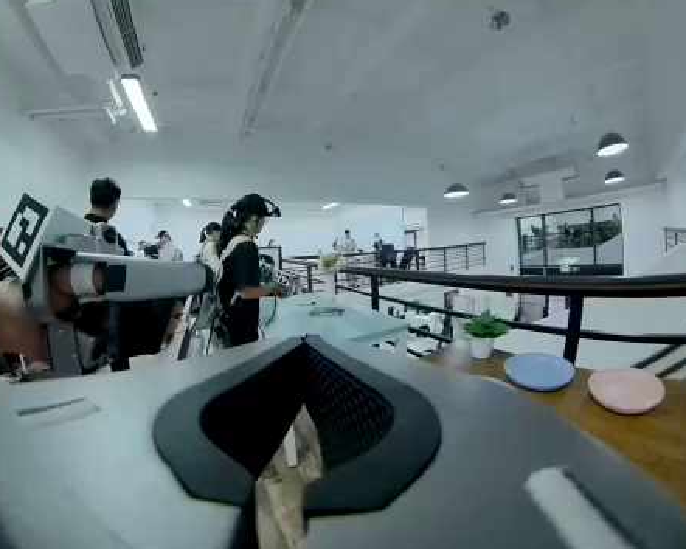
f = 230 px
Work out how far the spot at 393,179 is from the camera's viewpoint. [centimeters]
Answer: 488.6 cm
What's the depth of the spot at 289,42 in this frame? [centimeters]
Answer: 158.0 cm
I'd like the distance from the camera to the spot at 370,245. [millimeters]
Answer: 6314 mm
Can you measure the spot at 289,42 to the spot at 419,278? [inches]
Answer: 100.3 in
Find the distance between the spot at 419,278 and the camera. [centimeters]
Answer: 152.2 cm
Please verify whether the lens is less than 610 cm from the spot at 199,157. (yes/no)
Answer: yes
